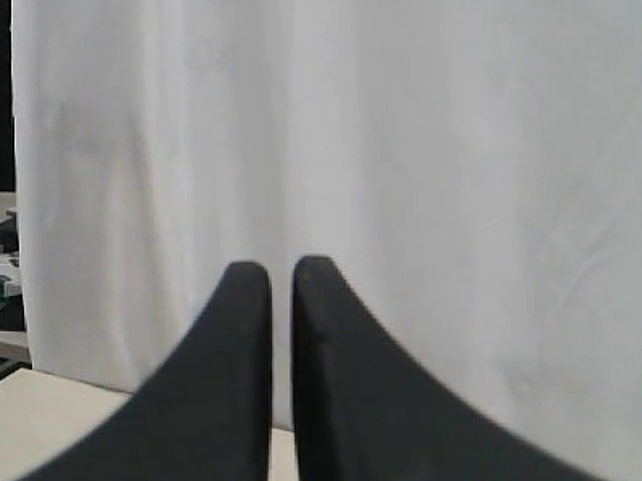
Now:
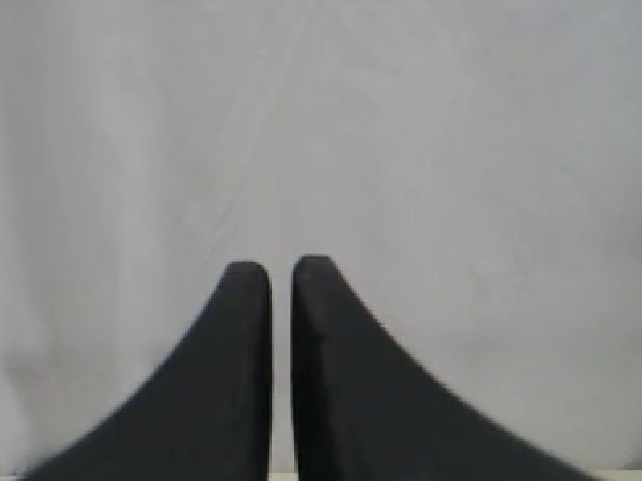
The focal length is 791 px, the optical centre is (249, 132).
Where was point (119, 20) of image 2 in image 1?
[492, 20]
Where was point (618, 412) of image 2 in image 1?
out of view
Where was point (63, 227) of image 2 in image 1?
[416, 228]
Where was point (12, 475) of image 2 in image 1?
hidden
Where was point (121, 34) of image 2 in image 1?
[493, 36]
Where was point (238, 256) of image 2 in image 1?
[612, 288]
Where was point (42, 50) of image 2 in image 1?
[406, 49]
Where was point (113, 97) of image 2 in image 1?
[478, 102]
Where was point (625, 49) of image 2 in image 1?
out of view
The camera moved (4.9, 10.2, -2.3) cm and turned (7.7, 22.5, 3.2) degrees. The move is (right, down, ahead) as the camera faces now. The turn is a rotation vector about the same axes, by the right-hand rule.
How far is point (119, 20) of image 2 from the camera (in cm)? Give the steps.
Match in image 1: (492, 20)
Lens distortion: small
With the camera's turn undone = (492, 20) rotated by (-7.7, -22.5, -3.2) degrees = (169, 126)
Disparity in y = 126 - 20 = 106 px
Pixels from centre = 126 - 132 = -6 px
Depth = (focal length · move down - pixels from centre · move ahead) / disparity = (791 · 10.2 - (-6) · (-2.3)) / 106 = (8068.2 - 13.8) / 106 = 8054.4 / 106 = 76.0 cm
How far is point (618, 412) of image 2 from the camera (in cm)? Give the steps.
Match in image 1: out of view, so can't triangulate
Depth by eye ≈ 72.7 cm
